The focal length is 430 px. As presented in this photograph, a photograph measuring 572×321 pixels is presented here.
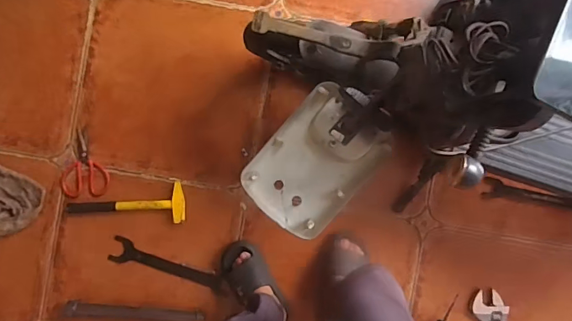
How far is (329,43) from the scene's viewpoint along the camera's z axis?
71.1cm

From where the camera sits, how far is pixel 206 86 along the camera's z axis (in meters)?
1.182

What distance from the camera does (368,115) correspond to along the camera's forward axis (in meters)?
0.765

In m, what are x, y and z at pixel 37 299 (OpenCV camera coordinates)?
(-0.672, 0.377, 1.155)

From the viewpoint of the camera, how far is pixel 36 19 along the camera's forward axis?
1098 mm

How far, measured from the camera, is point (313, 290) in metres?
1.165

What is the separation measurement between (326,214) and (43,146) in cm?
80.1

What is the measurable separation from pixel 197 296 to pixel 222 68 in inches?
24.67

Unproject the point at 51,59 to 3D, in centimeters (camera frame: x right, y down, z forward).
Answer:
(-61.0, -26.4, 111.3)

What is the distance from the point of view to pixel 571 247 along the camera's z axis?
115.2 centimetres

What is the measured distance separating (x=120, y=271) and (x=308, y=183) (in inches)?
26.13

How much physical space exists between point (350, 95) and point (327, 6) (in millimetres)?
472

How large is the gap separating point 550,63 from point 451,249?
3.016 ft

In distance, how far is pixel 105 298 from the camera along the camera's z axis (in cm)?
114.7

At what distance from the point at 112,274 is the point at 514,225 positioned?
1093 mm

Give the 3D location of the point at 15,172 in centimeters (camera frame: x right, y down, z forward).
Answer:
(-70.8, 3.1, 111.7)

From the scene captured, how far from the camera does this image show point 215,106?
1109 millimetres

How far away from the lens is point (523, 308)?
1158 mm
